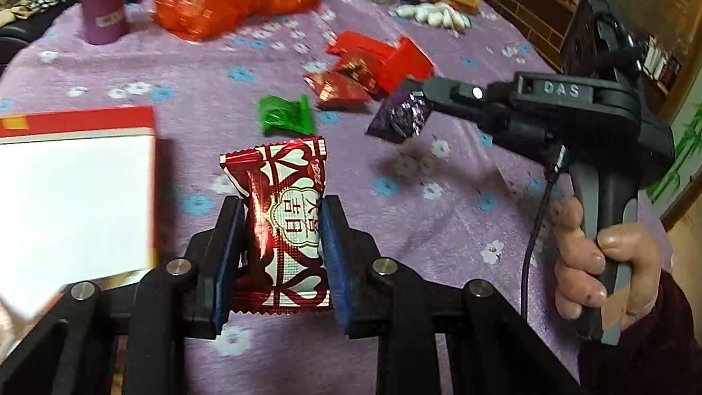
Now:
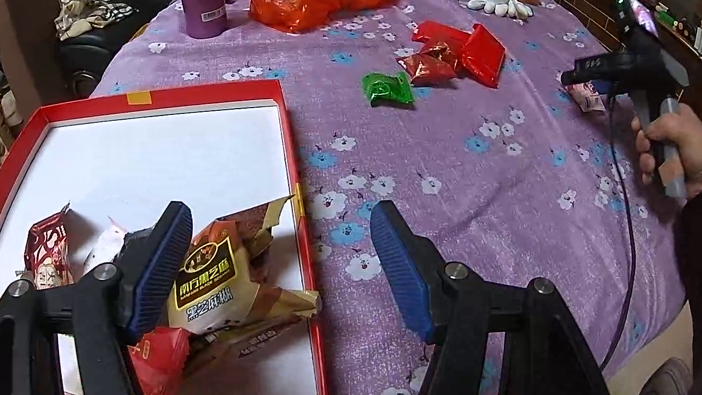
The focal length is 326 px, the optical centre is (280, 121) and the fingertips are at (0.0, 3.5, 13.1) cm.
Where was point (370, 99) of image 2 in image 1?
[263, 127]
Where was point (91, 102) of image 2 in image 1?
out of view
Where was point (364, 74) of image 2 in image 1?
[262, 95]
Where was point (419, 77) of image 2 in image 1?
[325, 100]
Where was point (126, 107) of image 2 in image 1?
[3, 132]
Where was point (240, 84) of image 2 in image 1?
[113, 111]
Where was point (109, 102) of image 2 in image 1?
out of view
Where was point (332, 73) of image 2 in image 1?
[226, 92]
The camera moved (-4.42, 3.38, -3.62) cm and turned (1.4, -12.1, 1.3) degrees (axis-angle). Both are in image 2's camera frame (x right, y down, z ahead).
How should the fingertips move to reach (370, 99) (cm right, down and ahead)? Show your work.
In image 1: (263, 127)
Lens distortion: too large to triangulate
Depth ≈ 31.3 cm
Right of the camera ≈ 8.9 cm
Down from the camera ≈ -2.1 cm
Offset = (right, down, depth) - fingertips = (8.9, -2.1, 31.3) - (0.0, 3.5, 13.1) = (8.9, -5.6, 18.2) cm
Between the fingers? no
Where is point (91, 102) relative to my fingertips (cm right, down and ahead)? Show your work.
In image 1: out of view, so can't triangulate
Depth ≈ 29.0 cm
Right of the camera ≈ -19.2 cm
Down from the camera ≈ -1.9 cm
Offset = (right, down, depth) - fingertips = (-19.2, -1.9, 29.0) - (0.0, 3.5, 13.1) = (-19.2, -5.4, 15.9) cm
Between the fingers? no
